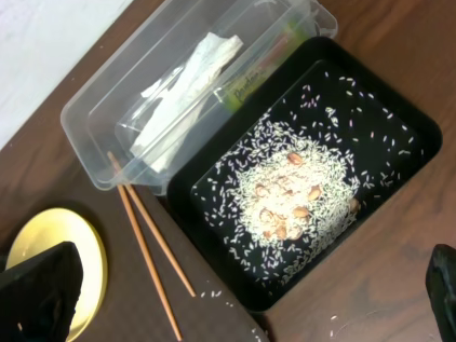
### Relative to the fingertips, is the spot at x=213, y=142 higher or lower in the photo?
Higher.

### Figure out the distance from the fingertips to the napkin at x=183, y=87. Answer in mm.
Roughly 412 millimeters.

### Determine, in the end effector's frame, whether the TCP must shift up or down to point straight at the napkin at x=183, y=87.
Down.

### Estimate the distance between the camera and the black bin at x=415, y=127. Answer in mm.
Roughly 373 millimeters.

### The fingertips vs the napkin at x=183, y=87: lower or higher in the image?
Lower.

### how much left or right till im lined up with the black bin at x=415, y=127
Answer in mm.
175 millimeters right.

